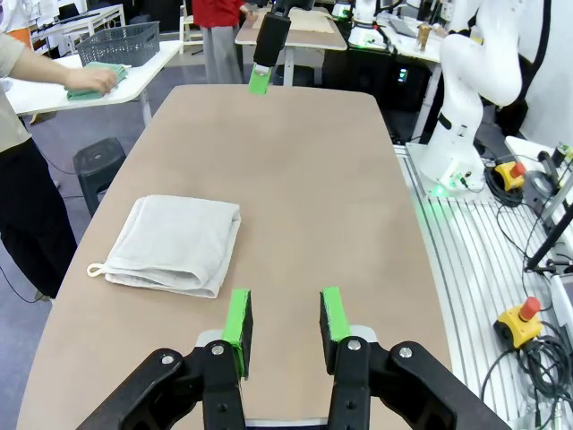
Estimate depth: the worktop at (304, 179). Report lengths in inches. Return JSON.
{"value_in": 24.5}
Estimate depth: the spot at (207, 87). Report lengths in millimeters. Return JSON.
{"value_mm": 893}
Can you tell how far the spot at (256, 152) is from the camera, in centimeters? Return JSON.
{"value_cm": 67.5}
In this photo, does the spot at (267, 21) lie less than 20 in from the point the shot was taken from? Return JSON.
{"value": true}
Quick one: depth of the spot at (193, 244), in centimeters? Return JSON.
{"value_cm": 50.7}
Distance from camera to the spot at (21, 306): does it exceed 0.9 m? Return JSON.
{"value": true}
